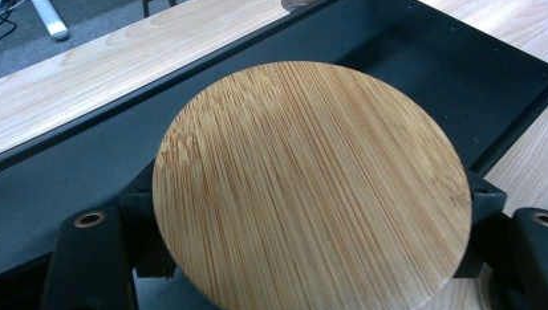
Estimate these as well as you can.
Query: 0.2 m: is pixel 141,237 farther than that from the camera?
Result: No.
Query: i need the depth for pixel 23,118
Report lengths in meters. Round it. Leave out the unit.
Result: 0.21
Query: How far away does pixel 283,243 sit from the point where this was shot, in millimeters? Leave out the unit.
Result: 62
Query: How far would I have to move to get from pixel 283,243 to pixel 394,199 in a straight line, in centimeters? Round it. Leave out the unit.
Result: 3
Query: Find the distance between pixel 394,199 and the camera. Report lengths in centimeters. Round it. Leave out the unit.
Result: 7
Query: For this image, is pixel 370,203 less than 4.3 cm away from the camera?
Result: No.
